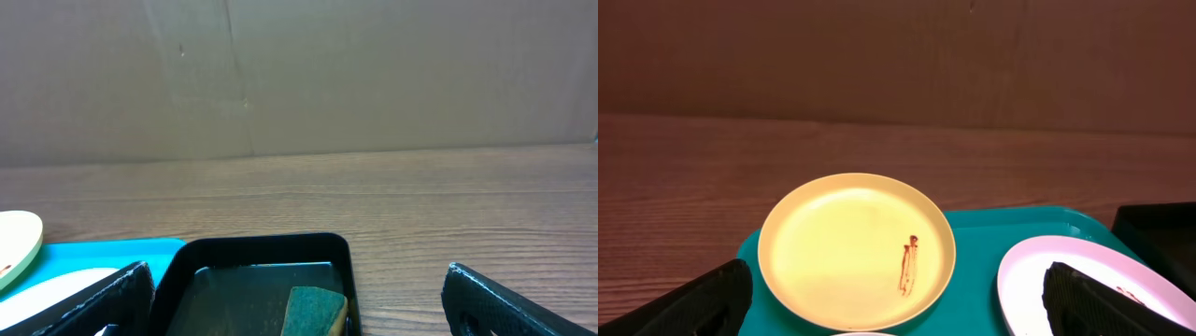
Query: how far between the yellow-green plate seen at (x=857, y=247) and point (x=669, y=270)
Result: 6.7in
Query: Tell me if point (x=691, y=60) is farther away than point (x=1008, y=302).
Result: Yes
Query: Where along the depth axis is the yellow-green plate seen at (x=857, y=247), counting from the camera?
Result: 12.1in
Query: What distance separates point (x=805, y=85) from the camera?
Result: 21.7in
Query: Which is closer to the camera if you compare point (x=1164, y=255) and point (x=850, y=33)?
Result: Point (x=1164, y=255)
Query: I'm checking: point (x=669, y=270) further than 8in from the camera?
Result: Yes
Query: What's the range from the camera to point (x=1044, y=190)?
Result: 17.7in
